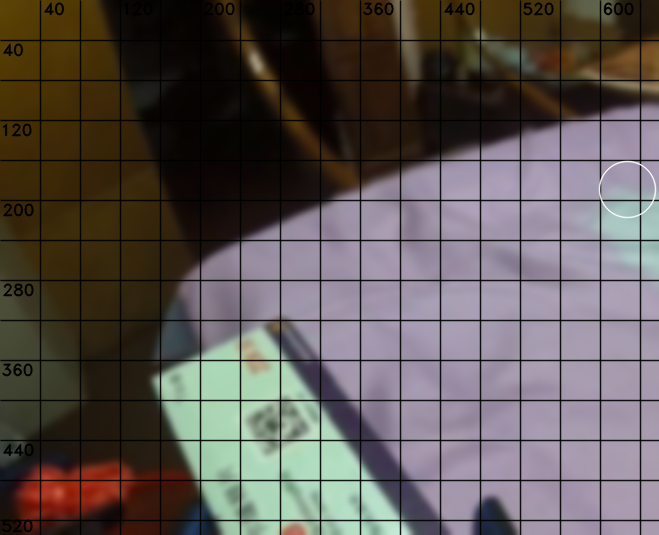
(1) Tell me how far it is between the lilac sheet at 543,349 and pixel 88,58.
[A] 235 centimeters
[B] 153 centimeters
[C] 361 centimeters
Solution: [B]
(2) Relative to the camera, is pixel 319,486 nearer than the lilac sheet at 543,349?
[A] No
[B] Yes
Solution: [B]
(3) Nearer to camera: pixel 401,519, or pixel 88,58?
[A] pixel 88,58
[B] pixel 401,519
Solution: [B]
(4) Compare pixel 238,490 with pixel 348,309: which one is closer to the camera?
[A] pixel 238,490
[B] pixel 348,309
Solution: [A]
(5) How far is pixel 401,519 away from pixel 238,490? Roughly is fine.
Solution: 4 centimeters
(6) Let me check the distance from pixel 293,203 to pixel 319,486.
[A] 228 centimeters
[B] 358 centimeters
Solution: [A]
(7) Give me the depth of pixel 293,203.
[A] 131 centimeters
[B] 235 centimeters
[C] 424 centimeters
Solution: [B]
